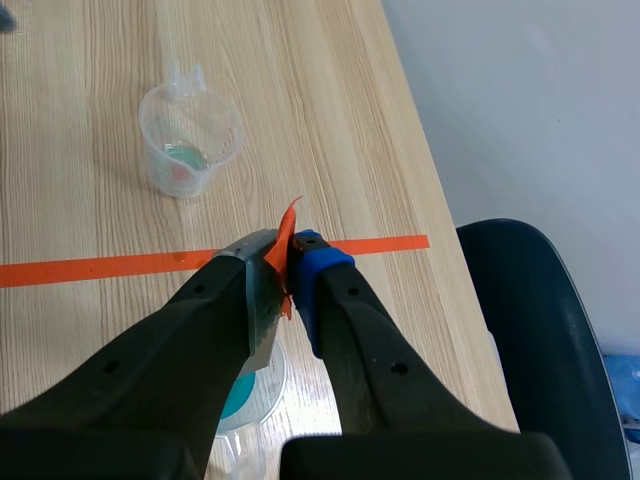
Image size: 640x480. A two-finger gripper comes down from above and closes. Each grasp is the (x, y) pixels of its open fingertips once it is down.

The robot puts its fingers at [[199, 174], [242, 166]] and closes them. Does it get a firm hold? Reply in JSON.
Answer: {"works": false, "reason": "finger_hits_object"}

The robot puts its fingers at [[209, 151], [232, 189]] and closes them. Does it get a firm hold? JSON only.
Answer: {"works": true}

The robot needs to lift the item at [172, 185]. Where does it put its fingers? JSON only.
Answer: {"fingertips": [[217, 149], [245, 159]]}

